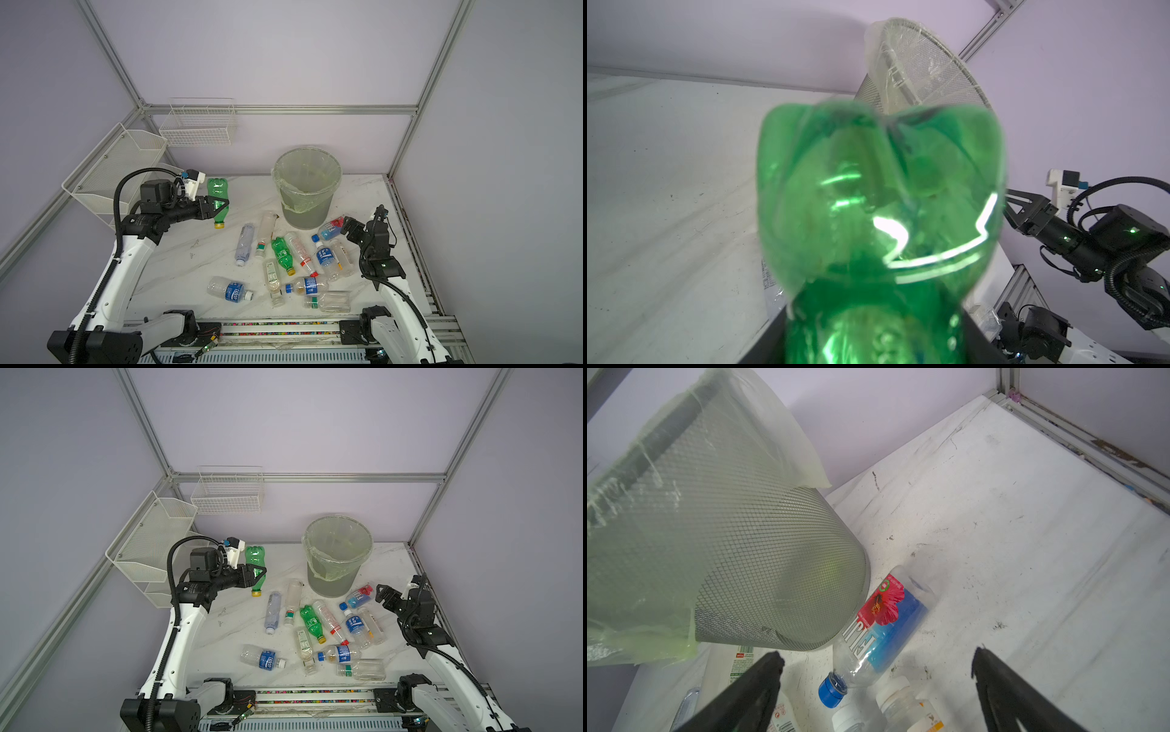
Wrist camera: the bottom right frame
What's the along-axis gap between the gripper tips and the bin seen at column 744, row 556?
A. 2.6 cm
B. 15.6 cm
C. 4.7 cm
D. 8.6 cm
D. 8.6 cm
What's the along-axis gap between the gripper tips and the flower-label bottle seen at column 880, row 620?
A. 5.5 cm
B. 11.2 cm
B. 11.2 cm
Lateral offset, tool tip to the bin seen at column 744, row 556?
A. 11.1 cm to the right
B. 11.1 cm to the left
B. 11.1 cm to the left
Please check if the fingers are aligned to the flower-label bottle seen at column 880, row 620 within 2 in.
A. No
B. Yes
A. No
